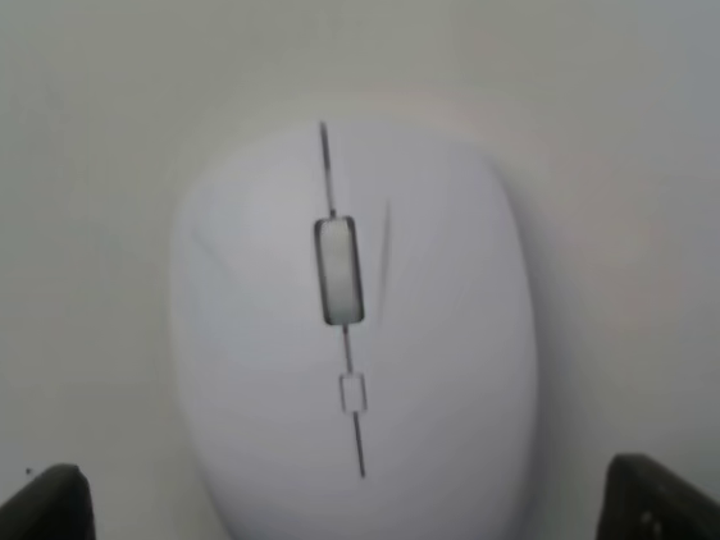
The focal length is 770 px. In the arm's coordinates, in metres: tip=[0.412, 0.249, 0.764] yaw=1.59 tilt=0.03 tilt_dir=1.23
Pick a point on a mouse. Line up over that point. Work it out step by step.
Mouse: pixel (350, 348)
Spot straight below the gripper: (338, 490)
Gap right in the image ≈ 0.001 m
Gap up in the image ≈ 0.024 m
Image right, in the arm's axes = (cos(yaw), sin(yaw)) = (cos(1.59), sin(1.59)) = (-0.019, 1.000)
Image up, in the arm's axes = (-sin(yaw), cos(yaw)) = (-1.000, -0.019)
Move = gap right × image right + gap up × image up = 0.001 × (-0.019, 1.000) + 0.024 × (-1.000, -0.019) = (-0.024, 0.001) m
New position = tip + move = (0.412, 0.249) + (-0.024, 0.001) = (0.388, 0.250) m
Length of the move = √((-0.024)² + 0.001²) = 0.024 m
Already lined up (within 0.02 m)? 0.024 ≥ 0.02, so no
